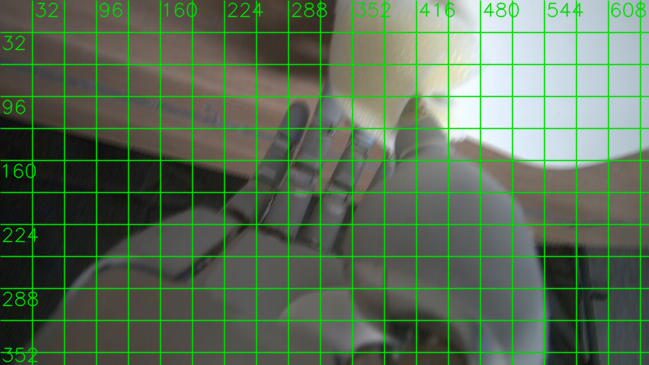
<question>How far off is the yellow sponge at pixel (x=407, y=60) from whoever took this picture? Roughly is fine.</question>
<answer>The camera is 87 mm from the yellow sponge at pixel (x=407, y=60).</answer>
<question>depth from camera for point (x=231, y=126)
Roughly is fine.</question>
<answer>Somewhere near 300 mm.</answer>
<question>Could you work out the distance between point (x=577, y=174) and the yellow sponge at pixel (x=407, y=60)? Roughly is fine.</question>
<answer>My estimate is 283 mm.</answer>
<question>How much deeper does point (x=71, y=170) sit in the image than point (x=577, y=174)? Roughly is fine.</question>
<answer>237 mm behind.</answer>
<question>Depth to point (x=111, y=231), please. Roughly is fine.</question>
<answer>Approximately 471 mm.</answer>
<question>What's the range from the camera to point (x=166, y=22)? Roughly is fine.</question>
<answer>Roughly 158 mm.</answer>
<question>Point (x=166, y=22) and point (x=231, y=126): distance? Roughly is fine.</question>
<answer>Estimated: 146 mm.</answer>
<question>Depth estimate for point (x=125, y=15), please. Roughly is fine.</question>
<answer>Roughly 159 mm.</answer>
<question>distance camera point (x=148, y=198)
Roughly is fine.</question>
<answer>Depth: 495 mm.</answer>
